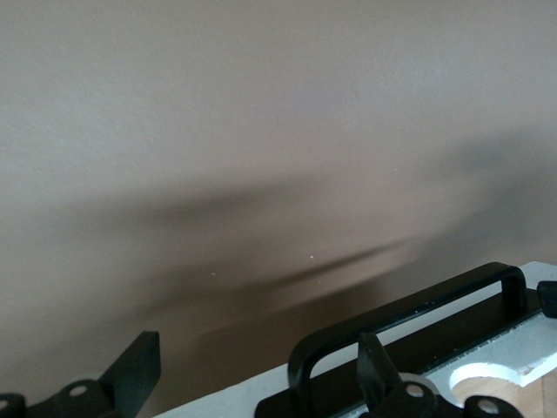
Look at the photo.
- Depth estimate for the spot at pixel (331, 136), please. Report lengths in centimeters. Round it. Write numbers in words.
- thirty-two centimetres
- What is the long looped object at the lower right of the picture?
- It looks like a handle.
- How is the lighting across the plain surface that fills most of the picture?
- It is dim and uneven, with soft, blurry shadows falling across the lower part.
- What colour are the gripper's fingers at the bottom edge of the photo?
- Black
- Is the handle located at (410, 304) less than 30 centimetres out from the lens? Yes or no?
- yes
